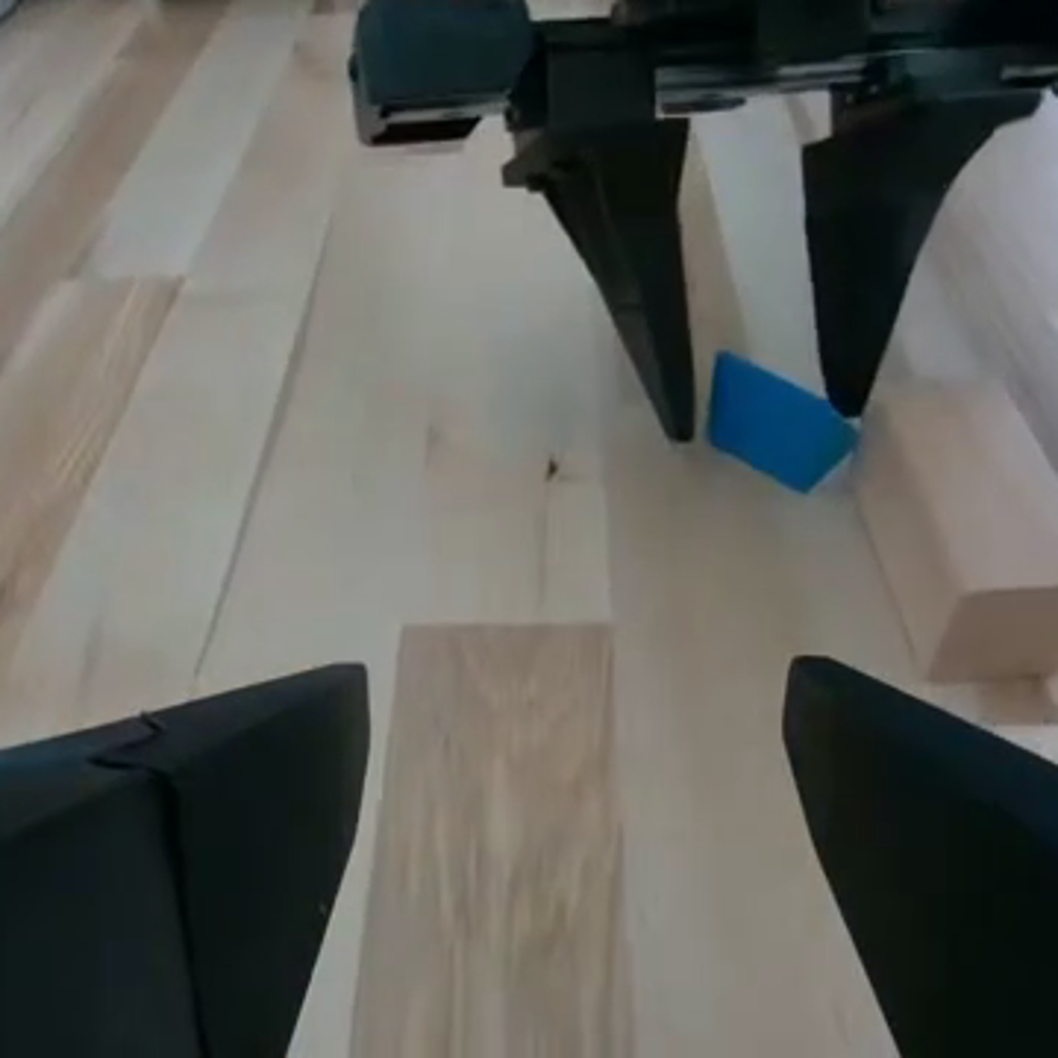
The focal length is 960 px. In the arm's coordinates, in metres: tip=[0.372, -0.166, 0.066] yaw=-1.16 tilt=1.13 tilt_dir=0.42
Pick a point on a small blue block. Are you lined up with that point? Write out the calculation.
Small blue block: pixel (780, 427)
Where the gripper would land if lowered straight down: (559, 957)
Offset right in the image ≈ 0.059 m
Offset up in the image ≈ 0.118 m
Image right, in the arm's axes = (cos(yaw), sin(yaw)) = (cos(-1.16), sin(-1.16)) = (0.399, -0.917)
Image up, in the arm's axes = (-sin(yaw), cos(yaw)) = (0.917, 0.399)
Move = offset right × image right + offset up × image up = 0.059 × (0.399, -0.917) + 0.118 × (0.917, 0.399) = (0.132, -0.007) m
Target = tip + move = (0.372, -0.166) + (0.132, -0.007) = (0.504, -0.173) m
Distance to move = √(0.132² + (-0.007)²) = 0.132 m
Lined up (within 0.02 m)? 0.132 ≥ 0.02, so no
